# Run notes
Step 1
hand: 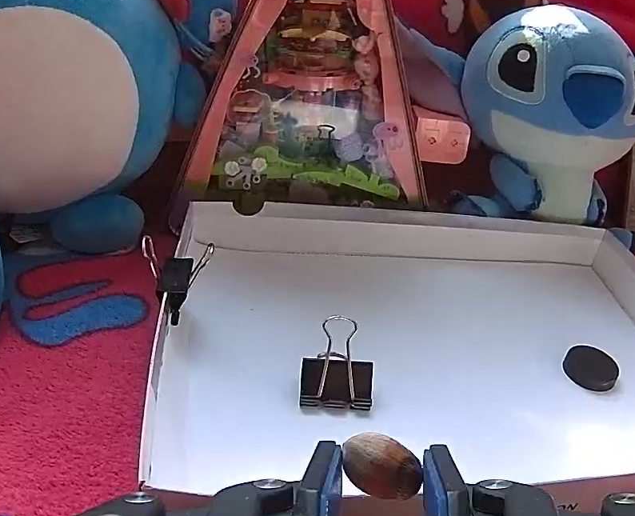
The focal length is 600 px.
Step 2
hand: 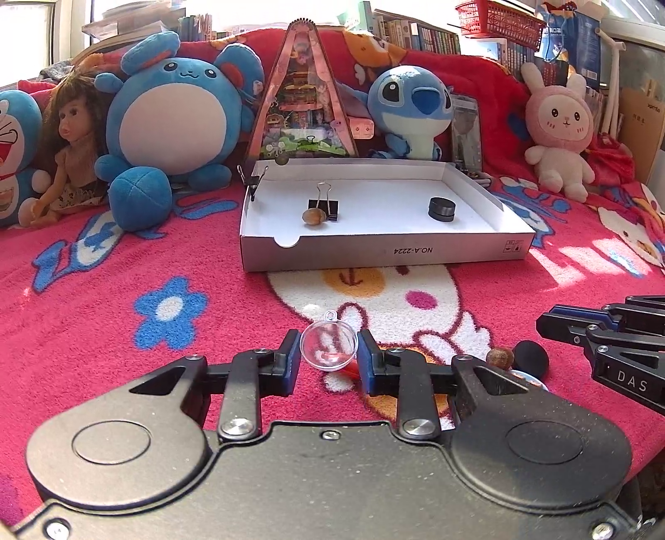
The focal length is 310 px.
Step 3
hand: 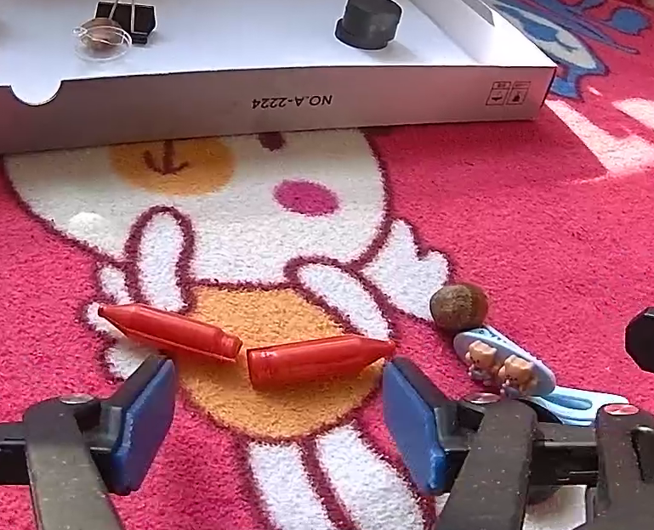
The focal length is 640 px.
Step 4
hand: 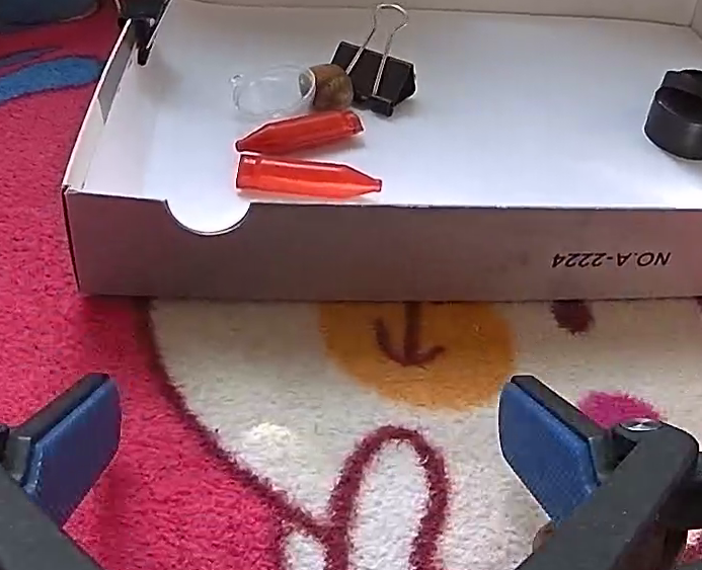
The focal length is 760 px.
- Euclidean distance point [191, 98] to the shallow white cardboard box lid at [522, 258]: 14.9 cm
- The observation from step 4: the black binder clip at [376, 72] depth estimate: 28.4 cm
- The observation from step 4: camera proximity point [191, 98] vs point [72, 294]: point [72, 294]
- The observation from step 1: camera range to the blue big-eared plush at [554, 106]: 36.9 cm
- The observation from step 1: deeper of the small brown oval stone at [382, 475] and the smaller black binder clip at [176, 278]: the smaller black binder clip
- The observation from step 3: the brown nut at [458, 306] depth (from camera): 21.0 cm
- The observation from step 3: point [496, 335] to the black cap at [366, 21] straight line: 21.6 cm
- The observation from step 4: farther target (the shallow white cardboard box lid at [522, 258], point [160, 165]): point [160, 165]
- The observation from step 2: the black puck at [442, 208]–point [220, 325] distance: 28.0 cm
